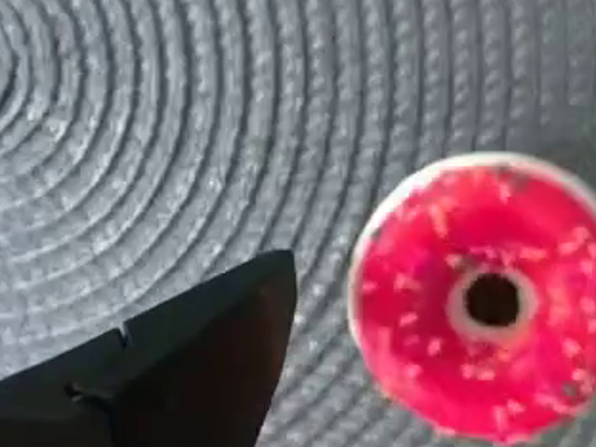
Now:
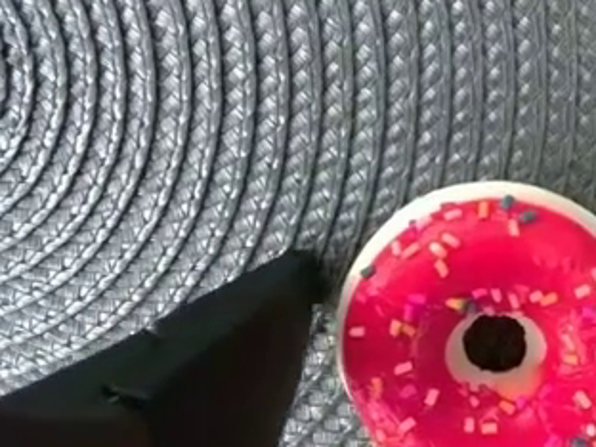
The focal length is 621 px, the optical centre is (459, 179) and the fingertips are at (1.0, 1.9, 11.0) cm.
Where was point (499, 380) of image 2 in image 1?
[497, 334]
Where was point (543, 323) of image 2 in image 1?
[534, 279]
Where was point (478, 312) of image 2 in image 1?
[475, 270]
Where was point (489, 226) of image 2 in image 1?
[484, 190]
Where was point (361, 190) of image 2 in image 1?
[370, 165]
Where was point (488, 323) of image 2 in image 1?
[489, 285]
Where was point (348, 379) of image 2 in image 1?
[359, 331]
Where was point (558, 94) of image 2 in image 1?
[549, 77]
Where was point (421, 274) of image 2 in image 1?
[423, 234]
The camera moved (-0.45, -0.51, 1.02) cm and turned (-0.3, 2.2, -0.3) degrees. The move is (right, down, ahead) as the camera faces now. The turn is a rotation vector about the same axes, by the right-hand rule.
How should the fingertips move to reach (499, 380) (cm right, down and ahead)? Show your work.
Same point in image 1: (497, 334)
Lens distortion: small
Without the rotation = (497, 334) rotated by (0.3, -2.2, 0.3) degrees = (472, 330)
Disparity in y = 330 - 380 = -50 px
Pixels from centre = 330 - 179 = 151 px
Depth = (focal length * move down - pixels from centre * move ahead) / disparity = (621 * (-0.51) - 151 * 1.02) / (-50) = (-316.71 - 154.02) / (-50) = -470.73 / (-50) = 9.4 cm
Right of the camera = (x - centre x) * depth / focal length = (499 - 459) * 9.4 / 621 = 0.6 cm
Down from the camera = (y - centre y) * depth / focal length = (380 - 179) * 9.4 / 621 = 3.0 cm
Offset = (right, down, depth) - fingertips = (0.6, 3.0, 9.4) - (1.0, 1.9, 11.0) = (-0.4, 1.1, -1.6) cm
Would closing now pinch that exact spot? yes
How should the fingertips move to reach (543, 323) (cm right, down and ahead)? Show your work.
Same point in image 1: (534, 279)
Lens distortion: small
Without the rotation = (534, 279) rotated by (0.3, -2.2, 0.3) degrees = (509, 276)
Disparity in y = 276 - 323 = -47 px
Pixels from centre = 276 - 179 = 97 px
Depth = (focal length * move down - pixels from centre * move ahead) / disparity = (621 * (-0.51) - 97 * 1.02) / (-47) = (-316.71 - 98.94) / (-47) = -415.65 / (-47) = 8.8 cm
Right of the camera = (x - centre x) * depth / focal length = (543 - 459) * 8.8 / 621 = 1.2 cm
Down from the camera = (y - centre y) * depth / focal length = (323 - 179) * 8.8 / 621 = 2.0 cm
Offset = (right, down, depth) - fingertips = (1.2, 2.0, 8.8) - (1.0, 1.9, 11.0) = (0.2, 0.1, -2.2) cm
Would closing now pinch that exact spot? yes
